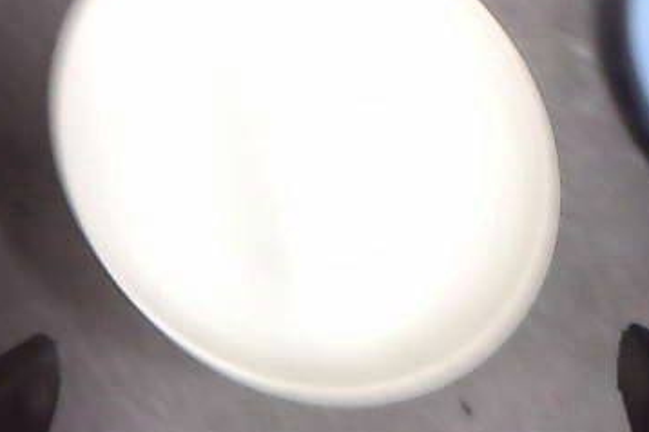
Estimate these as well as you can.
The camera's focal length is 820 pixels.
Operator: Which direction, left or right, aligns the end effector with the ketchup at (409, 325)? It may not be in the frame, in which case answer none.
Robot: none
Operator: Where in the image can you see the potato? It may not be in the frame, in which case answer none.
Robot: none
